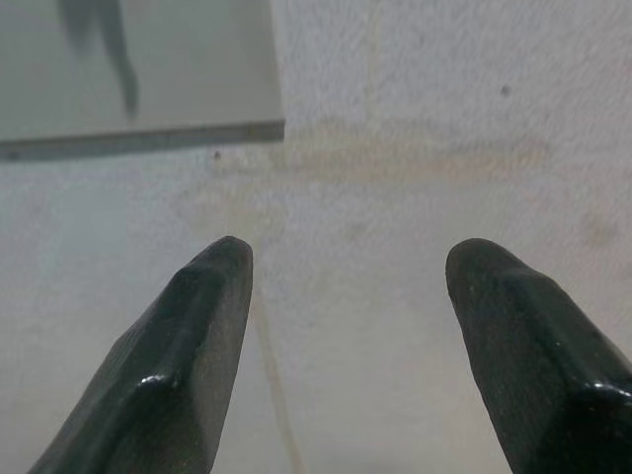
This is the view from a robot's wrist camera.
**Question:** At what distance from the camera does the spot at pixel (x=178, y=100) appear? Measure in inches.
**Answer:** 7.2 in

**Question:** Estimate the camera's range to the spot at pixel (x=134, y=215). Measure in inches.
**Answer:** 8.6 in

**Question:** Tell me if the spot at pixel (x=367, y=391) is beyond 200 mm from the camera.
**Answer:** yes

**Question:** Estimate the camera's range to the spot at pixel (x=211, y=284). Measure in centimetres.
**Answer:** 7.3 cm

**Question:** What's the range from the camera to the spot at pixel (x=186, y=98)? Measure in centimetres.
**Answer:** 18.2 cm

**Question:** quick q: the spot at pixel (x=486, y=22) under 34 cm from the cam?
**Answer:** yes

